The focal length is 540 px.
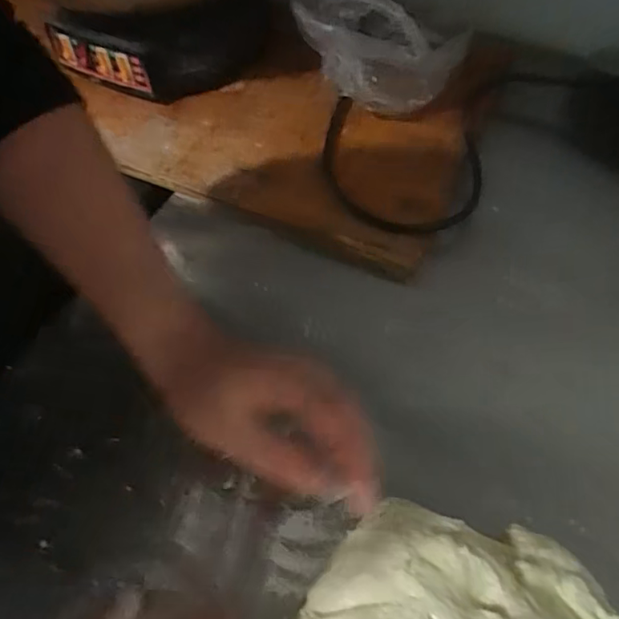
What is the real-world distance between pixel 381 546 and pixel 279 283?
248 millimetres

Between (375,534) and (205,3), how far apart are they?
0.488 m

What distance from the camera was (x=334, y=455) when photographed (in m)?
0.258

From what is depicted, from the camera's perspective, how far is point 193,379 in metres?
0.275

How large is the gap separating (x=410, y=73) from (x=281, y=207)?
17.3cm

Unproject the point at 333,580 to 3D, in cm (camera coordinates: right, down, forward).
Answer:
(1.2, 14.1, 28.9)

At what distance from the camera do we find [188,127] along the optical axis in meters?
0.575

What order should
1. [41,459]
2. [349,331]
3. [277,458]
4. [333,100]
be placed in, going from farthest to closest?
[333,100] > [349,331] > [41,459] > [277,458]

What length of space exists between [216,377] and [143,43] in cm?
43.2

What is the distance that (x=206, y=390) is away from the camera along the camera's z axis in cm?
27.2

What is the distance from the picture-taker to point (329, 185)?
1.642 feet

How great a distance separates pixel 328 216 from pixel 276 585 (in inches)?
11.73

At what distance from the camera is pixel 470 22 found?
60.8 cm

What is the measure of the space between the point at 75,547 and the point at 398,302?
29.7 cm

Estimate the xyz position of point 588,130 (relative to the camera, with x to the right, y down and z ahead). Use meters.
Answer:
(0.288, -0.185, 0.548)

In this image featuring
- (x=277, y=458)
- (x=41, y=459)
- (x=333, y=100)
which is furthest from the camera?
(x=333, y=100)

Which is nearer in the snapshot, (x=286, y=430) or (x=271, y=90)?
(x=286, y=430)

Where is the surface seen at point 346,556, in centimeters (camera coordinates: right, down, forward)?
(2.0, 13.1, 29.4)

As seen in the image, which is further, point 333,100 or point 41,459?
point 333,100

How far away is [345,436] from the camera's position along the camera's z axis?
0.847 ft

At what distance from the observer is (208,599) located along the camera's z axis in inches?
13.81

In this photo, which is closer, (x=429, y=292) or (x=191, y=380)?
(x=191, y=380)

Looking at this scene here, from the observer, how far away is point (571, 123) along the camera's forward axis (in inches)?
21.90
